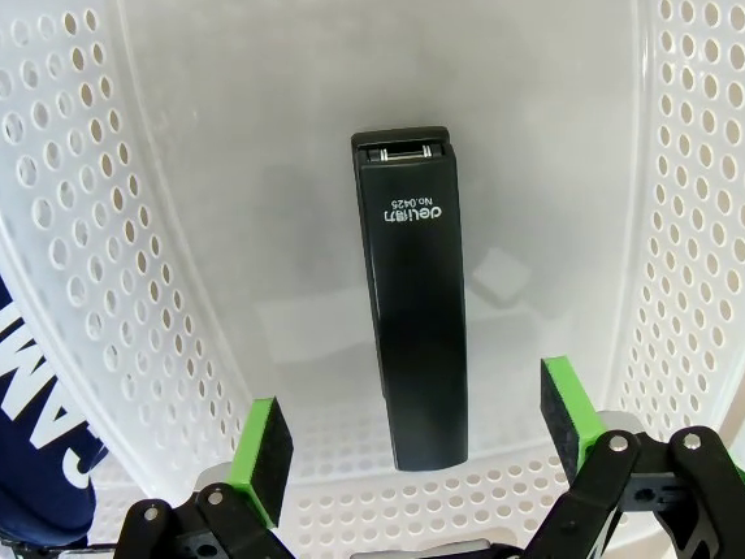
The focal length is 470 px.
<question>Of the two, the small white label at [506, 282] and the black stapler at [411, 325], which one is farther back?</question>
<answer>the small white label</answer>
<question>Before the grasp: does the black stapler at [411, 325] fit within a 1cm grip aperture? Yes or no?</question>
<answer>no</answer>
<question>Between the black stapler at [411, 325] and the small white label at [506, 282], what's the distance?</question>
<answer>6.7cm</answer>
